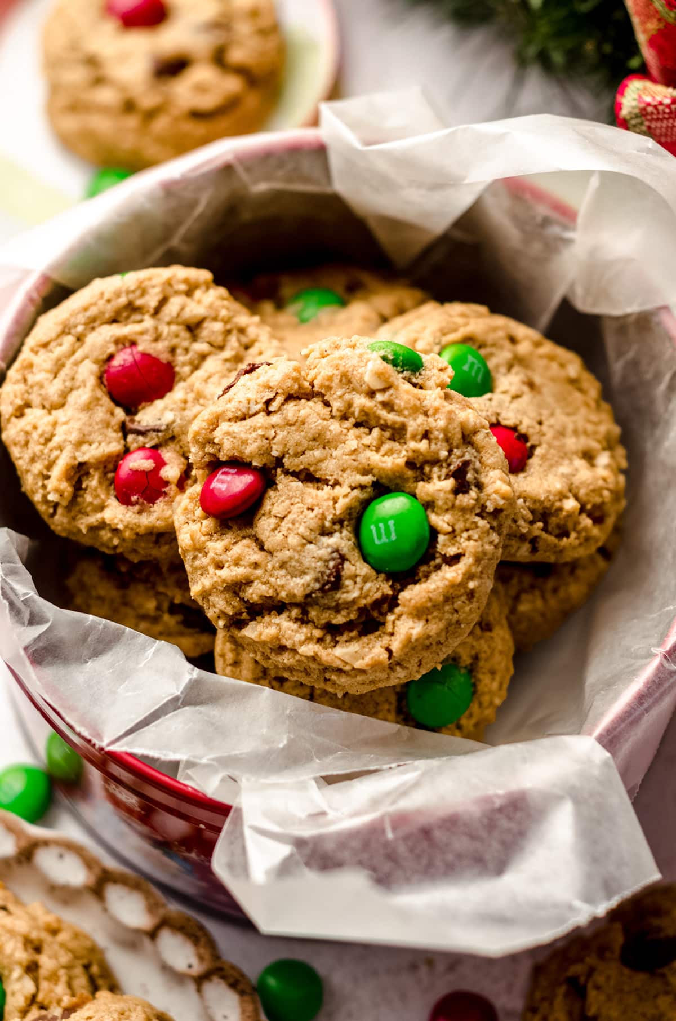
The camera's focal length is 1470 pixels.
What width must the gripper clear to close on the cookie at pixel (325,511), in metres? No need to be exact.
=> Approximately 0.06m.
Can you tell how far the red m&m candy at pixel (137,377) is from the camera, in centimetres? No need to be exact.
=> Close to 27cm.
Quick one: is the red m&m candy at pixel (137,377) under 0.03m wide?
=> Yes.
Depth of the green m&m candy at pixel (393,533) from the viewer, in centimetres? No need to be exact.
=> Approximately 24cm.
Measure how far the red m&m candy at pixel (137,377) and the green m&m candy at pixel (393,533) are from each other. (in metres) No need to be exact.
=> Approximately 0.06m.
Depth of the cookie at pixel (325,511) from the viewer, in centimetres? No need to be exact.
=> 25cm or so.
